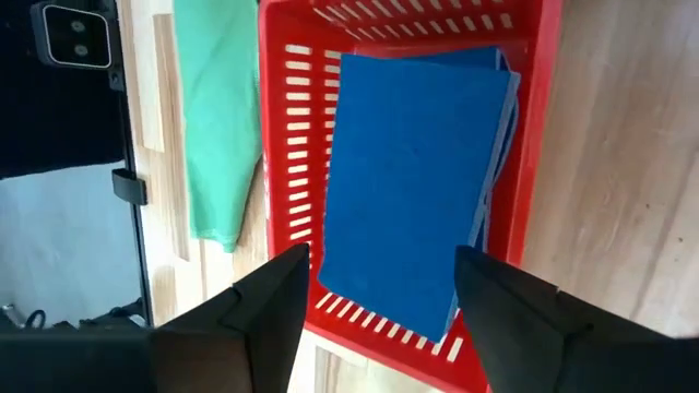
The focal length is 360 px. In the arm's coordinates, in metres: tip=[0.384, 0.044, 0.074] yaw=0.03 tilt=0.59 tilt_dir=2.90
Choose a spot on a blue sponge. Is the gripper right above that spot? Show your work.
Blue sponge: at (415, 180)
Spot straight below the gripper: (422, 230)
Offset right in the picture ≈ -0.003 m
Offset up in the picture ≈ 0.019 m
Picture right, in the arm's axes = (cos(yaw), sin(yaw)) = (cos(0.03), sin(0.03)) = (1.000, 0.030)
Picture up, in the arm's axes = (-sin(yaw), cos(yaw)) = (-0.030, 1.000)
Move = offset right × picture right + offset up × picture up = -0.003 × (1.000, 0.030) + 0.019 × (-0.030, 1.000) = (-0.004, 0.019) m
Target = tip + move = (0.384, 0.044) + (-0.004, 0.019) = (0.380, 0.063) m
Length of the move = √((-0.004)² + 0.019²) = 0.019 m
Lined up (within 0.02 m)? 0.019 < 0.02, so yes
